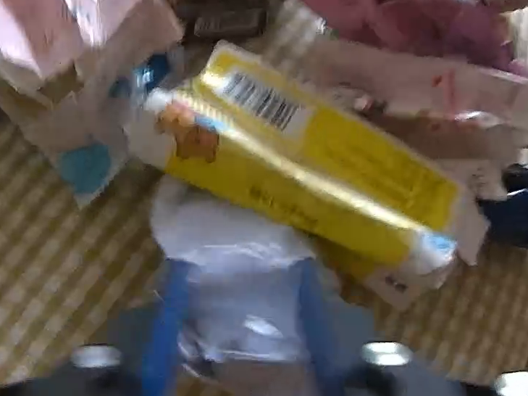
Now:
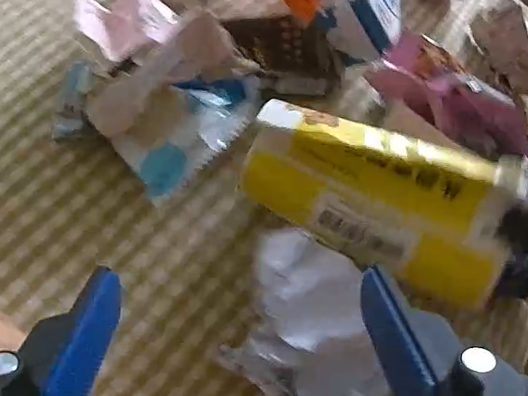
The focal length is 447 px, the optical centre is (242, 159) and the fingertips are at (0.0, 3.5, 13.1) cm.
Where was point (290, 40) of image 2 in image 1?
out of view
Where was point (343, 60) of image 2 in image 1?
out of view
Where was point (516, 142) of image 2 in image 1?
[490, 52]
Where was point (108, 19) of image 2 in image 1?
out of view
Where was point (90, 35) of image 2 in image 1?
out of view
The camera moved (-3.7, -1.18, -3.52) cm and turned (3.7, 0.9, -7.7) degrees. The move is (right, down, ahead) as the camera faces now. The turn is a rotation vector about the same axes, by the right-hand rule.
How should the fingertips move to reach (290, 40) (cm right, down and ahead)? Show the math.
Same point in image 1: out of view, so can't triangulate
Depth by eye ≈ 25.3 cm
Right of the camera ≈ 2.7 cm
Down from the camera ≈ -6.9 cm
Offset = (right, down, depth) - fingertips = (2.7, -6.9, 25.3) - (0.0, 3.5, 13.1) = (2.7, -10.4, 12.2) cm
Would closing now pinch that exact spot? no
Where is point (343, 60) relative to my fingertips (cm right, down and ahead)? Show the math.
Same point in image 1: out of view, so can't triangulate
Depth by eye ≈ 27.2 cm
Right of the camera ≈ 6.4 cm
Down from the camera ≈ -6.2 cm
Offset = (right, down, depth) - fingertips = (6.4, -6.2, 27.2) - (0.0, 3.5, 13.1) = (6.4, -9.7, 14.1) cm
Would closing now pinch that exact spot? no
